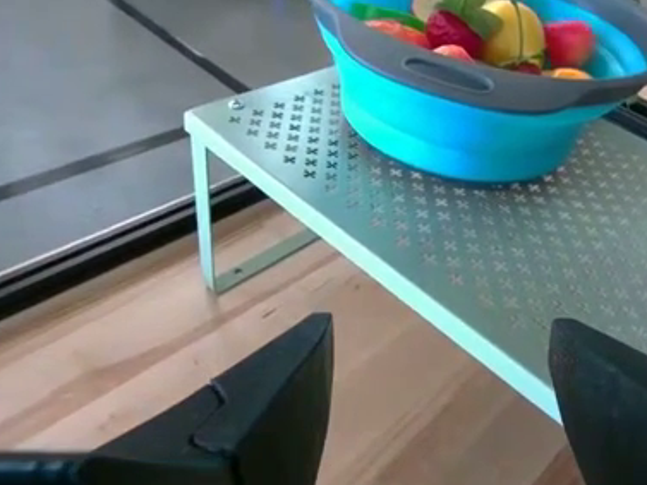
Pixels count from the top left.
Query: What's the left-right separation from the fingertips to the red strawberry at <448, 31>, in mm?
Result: My estimate is 20 mm right.
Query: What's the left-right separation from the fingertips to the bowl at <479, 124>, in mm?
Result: My estimate is 30 mm right.
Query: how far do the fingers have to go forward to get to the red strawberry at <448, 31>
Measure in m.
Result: That'd be 0.21 m.
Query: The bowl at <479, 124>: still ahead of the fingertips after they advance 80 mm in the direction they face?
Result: Yes
